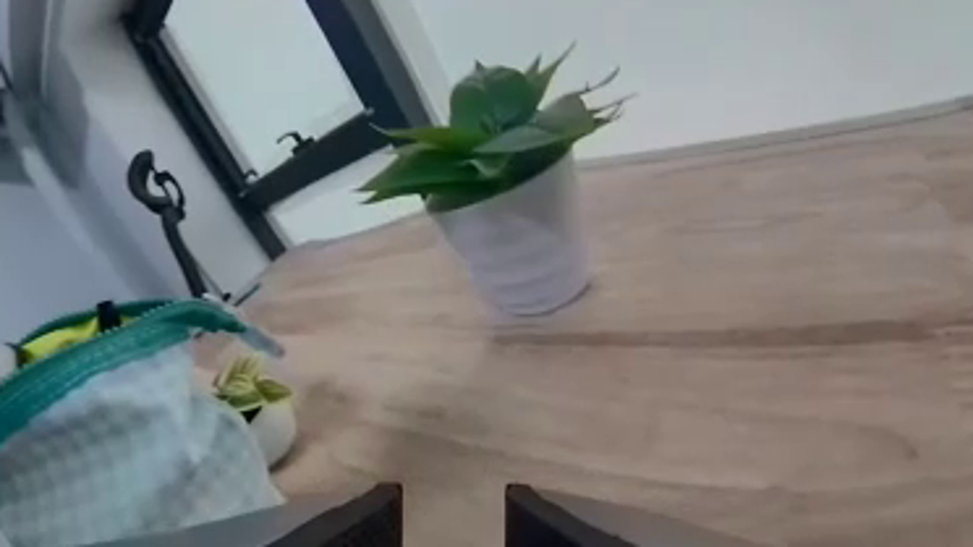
How wide should I open the fingers to get around the white pot at pixel 521,247?
A. 53 mm B. 76 mm C. 36 mm
Answer: B
For this image, determine the depth of the white pot at pixel 521,247.
A. 340 mm B. 731 mm C. 498 mm D. 232 mm
Answer: D
